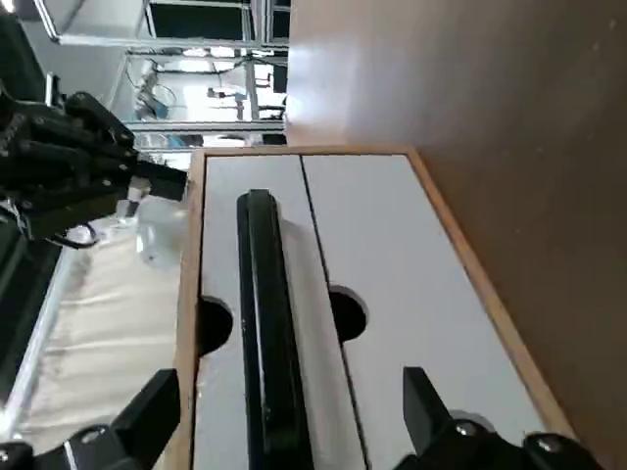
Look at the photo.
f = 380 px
In this photo, of the drawer at <313, 324> and the point at <75, 284>, the one closer to the camera is the drawer at <313, 324>.
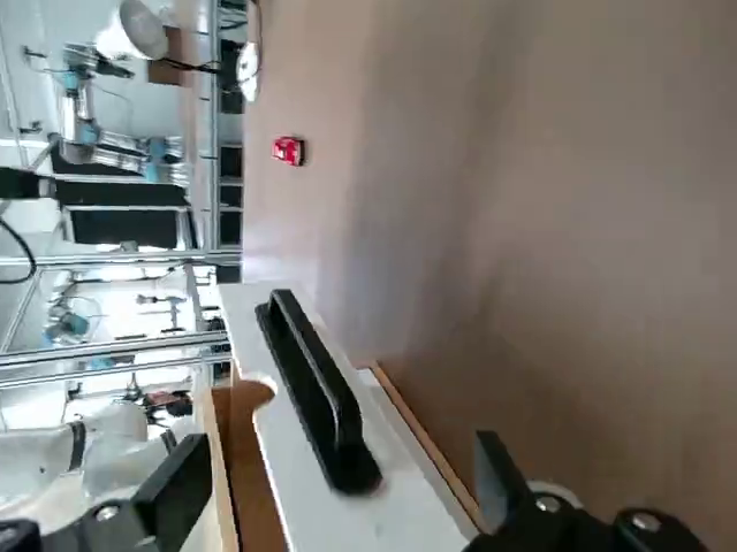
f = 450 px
In this photo, of the point at <53, 452> and the black handle at <318, 392>, the one closer to the camera is the black handle at <318, 392>.
